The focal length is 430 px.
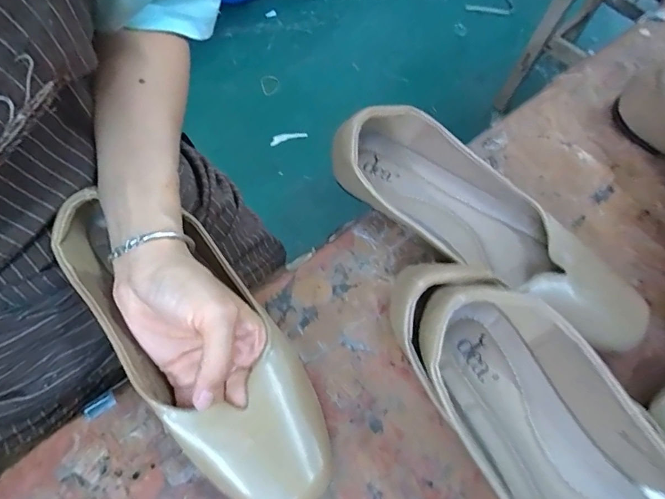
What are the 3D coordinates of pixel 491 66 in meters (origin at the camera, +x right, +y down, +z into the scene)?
(0.510, -0.585, 1.378)

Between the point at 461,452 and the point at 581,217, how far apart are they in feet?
0.704

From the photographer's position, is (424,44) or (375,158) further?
(424,44)

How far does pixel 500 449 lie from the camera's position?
0.251m

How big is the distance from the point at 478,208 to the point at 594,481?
7.74 inches

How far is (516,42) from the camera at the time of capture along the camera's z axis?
54.44 inches

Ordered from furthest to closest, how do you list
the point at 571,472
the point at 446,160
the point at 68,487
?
the point at 446,160 > the point at 68,487 > the point at 571,472

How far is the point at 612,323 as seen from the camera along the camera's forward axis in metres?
0.301

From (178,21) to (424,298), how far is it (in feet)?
0.848

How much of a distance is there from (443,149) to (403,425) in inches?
8.11

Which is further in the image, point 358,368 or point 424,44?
point 424,44

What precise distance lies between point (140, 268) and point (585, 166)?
36.3 centimetres

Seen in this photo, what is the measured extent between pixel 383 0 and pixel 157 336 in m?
1.622

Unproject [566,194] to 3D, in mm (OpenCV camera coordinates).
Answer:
(198, -46, 366)

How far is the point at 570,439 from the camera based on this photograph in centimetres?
24.4

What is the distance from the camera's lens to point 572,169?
1.225ft

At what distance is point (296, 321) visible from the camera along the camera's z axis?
31.9 cm

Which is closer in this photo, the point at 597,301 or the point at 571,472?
the point at 571,472

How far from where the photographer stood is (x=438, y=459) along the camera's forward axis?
0.932 feet

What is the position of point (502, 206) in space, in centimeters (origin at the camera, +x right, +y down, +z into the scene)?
(13.5, -3.4, 34.3)

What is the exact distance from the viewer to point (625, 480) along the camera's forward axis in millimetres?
232

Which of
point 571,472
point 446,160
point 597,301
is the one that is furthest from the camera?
point 446,160

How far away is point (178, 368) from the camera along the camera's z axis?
269 mm
